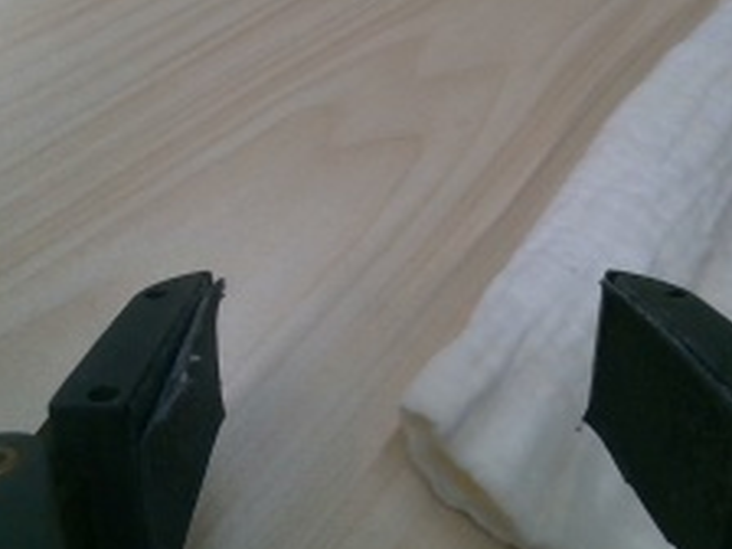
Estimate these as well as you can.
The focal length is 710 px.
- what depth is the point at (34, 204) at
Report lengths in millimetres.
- approx. 146 mm
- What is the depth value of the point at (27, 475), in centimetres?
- approx. 6.0 cm
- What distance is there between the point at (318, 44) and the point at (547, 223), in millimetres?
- approx. 78 mm
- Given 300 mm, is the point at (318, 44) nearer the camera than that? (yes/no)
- yes
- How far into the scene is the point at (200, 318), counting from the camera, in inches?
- approx. 3.4 in
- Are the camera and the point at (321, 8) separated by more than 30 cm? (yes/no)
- no
